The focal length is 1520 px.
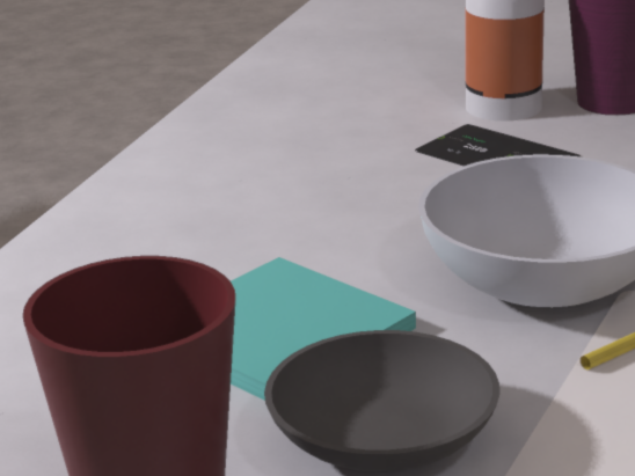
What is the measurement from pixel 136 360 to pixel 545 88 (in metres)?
0.55

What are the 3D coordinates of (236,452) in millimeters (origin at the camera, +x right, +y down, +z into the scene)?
(-34, 90, 635)

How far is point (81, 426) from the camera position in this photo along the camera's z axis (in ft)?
1.78

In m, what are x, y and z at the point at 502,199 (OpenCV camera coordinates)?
(0.097, -0.020, 0.795)

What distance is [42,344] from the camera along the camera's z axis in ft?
1.74

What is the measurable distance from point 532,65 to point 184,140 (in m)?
0.22

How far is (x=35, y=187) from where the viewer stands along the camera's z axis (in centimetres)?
287.5

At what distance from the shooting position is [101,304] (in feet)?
1.93

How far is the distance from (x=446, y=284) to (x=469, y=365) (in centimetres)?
11.6

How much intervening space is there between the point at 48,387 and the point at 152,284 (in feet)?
0.21

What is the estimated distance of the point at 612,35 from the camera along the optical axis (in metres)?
0.93

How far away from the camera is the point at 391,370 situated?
66.8 centimetres

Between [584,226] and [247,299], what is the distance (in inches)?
7.21

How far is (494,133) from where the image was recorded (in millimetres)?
936

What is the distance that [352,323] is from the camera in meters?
0.71

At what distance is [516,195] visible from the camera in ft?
2.62

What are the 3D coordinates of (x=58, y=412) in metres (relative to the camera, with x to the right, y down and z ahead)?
(-0.093, 0.063, 0.548)

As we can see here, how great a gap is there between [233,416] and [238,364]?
3.0cm
